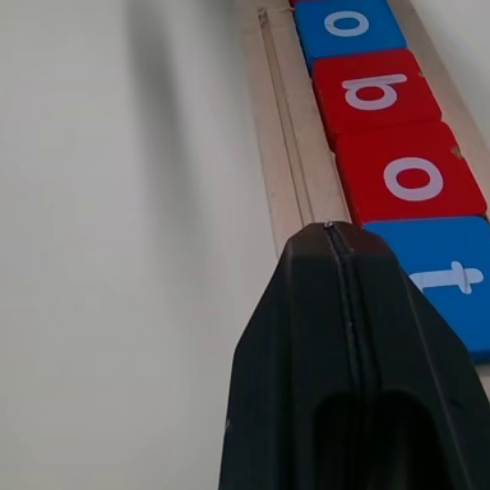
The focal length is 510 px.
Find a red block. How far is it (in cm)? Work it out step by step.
Pixel: (405, 172)
Edge pixels: (341, 178), (468, 167)
Size in pixels = √((468 - 341)² + (178 - 167)²) = 127 px
Physical size ≈ 3.2 cm
Depth = focal length × physical size / size in pixels = 510 × 3.2 / 127 = 12.9 cm
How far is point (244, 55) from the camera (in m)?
0.17
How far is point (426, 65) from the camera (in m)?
0.16
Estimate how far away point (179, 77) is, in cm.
17.1
